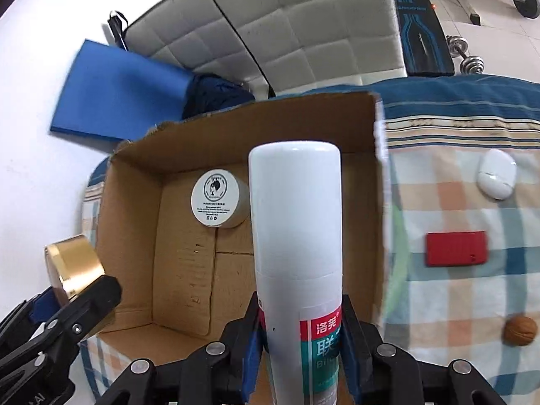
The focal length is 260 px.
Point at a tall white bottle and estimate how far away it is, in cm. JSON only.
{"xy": [296, 244], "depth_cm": 8.3}
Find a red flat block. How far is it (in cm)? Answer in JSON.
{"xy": [456, 249], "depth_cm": 24.0}
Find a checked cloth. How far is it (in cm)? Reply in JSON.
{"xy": [489, 285], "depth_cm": 22.4}
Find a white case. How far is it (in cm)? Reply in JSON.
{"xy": [496, 174], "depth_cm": 22.7}
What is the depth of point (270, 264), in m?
0.086
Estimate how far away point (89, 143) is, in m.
0.564
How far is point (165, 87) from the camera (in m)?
0.682
